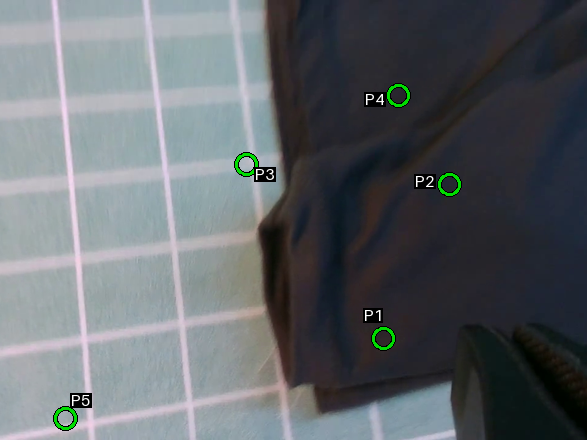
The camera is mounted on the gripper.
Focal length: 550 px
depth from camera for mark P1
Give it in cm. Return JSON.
{"result_cm": 29.8}
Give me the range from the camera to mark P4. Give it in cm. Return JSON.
{"result_cm": 32.7}
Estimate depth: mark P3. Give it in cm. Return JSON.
{"result_cm": 31.0}
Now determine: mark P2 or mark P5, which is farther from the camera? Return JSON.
{"result": "mark P2"}
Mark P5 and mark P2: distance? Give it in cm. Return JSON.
{"result_cm": 23.8}
